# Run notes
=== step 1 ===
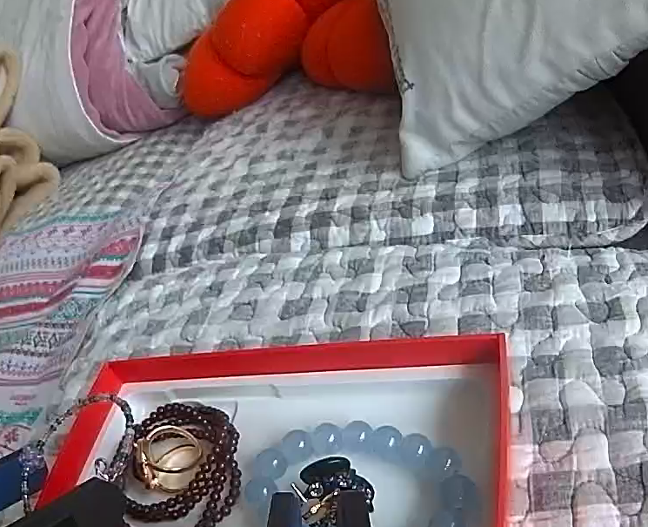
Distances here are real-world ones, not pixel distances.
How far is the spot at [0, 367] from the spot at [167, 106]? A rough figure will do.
~51 centimetres
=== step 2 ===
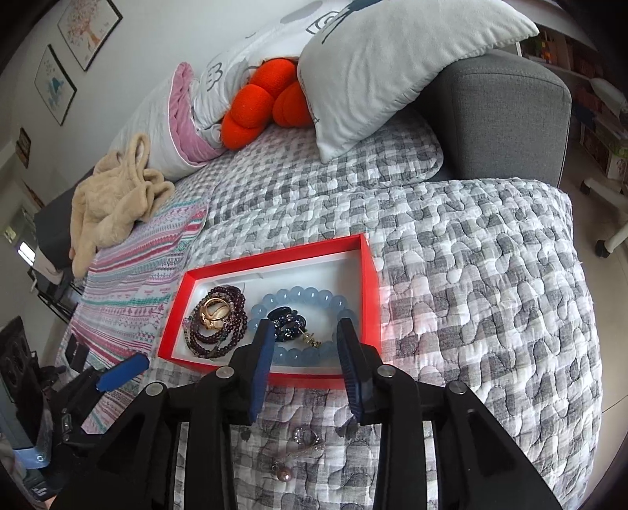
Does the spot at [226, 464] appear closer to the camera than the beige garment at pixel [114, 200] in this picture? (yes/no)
Yes
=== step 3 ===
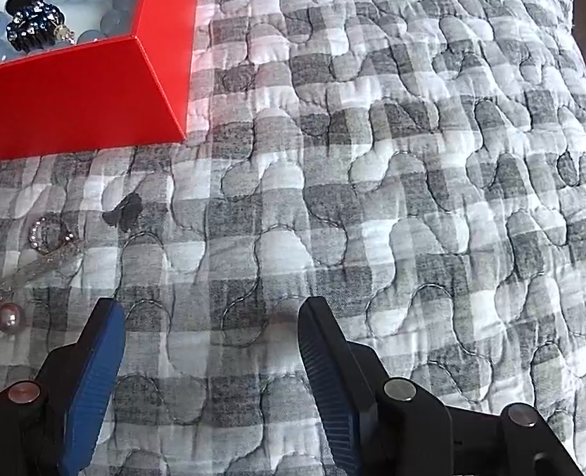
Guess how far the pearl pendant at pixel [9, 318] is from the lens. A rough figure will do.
~13 centimetres
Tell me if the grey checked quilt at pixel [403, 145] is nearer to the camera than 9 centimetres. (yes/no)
No
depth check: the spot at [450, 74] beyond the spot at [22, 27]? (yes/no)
Yes
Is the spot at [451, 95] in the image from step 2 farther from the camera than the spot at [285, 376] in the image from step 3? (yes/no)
Yes
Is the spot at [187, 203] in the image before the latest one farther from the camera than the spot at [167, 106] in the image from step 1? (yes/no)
No
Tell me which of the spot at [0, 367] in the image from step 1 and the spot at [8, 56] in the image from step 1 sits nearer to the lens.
The spot at [0, 367] in the image from step 1
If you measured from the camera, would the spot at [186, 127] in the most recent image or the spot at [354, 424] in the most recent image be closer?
The spot at [354, 424] in the most recent image
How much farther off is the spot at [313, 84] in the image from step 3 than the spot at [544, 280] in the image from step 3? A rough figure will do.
~3 centimetres
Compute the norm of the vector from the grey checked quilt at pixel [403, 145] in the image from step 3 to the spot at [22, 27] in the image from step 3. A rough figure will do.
~15 centimetres
